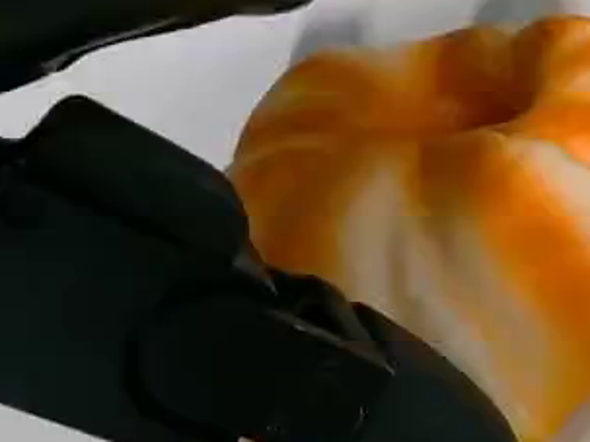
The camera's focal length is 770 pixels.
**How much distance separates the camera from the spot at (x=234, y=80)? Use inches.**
9.8

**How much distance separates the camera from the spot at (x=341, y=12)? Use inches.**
9.3

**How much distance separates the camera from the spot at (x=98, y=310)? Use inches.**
3.3

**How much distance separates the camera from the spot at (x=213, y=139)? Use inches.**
9.5

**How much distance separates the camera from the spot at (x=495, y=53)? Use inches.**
6.3

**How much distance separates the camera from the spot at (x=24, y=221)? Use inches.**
3.2

